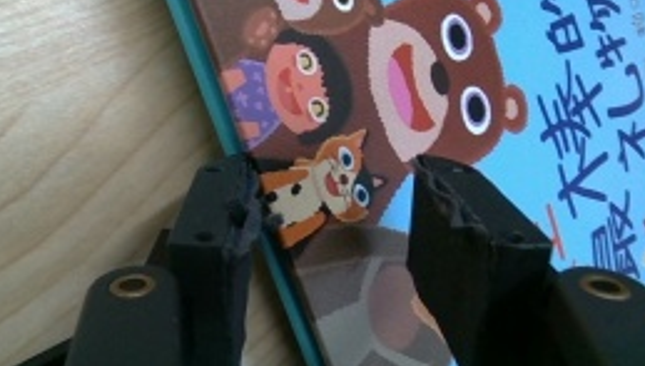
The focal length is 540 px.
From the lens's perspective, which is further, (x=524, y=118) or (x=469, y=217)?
(x=524, y=118)

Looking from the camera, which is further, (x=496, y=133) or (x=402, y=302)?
(x=496, y=133)

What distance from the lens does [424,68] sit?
132 mm

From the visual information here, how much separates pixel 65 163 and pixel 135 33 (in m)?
0.030

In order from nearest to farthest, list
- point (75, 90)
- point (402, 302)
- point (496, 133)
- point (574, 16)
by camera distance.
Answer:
1. point (75, 90)
2. point (402, 302)
3. point (496, 133)
4. point (574, 16)

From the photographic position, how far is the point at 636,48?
0.200 meters

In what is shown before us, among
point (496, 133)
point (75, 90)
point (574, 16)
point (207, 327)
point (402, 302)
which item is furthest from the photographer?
point (574, 16)

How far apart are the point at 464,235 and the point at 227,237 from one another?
36 mm

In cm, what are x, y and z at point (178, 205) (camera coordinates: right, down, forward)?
(-3.0, 0.5, 11.2)

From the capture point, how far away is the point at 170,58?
11.3cm

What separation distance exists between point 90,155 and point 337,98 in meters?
0.050

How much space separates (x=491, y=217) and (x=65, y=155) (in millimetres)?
76

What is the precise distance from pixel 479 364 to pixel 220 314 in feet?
0.129

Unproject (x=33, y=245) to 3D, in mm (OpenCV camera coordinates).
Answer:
(-53, 11, 94)

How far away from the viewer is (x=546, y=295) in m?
0.077

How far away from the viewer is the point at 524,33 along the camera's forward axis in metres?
0.164

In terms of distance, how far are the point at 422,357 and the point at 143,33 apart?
0.307 feet

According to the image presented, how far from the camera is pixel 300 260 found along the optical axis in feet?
0.336

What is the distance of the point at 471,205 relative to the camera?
87 millimetres

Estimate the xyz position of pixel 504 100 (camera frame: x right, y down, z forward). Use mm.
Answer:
(50, -23, 154)

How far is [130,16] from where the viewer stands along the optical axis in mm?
108

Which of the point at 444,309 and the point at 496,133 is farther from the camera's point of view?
the point at 496,133

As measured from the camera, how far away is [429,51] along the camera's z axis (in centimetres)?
13.3
